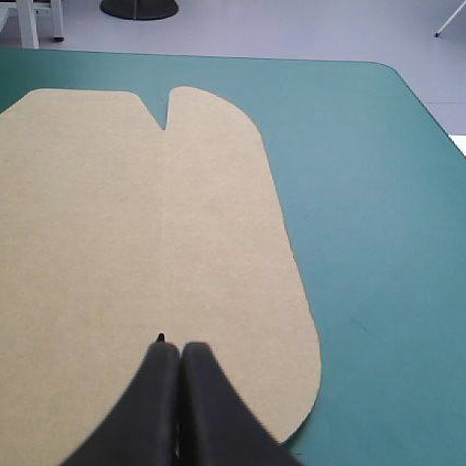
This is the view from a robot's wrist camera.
the rounded lid at [85, 251] lateral position vs fingertips: Left: 0.067 m
forward gap from fingertips along the tool axis to the rounded lid at [85, 251]: 0.269 m
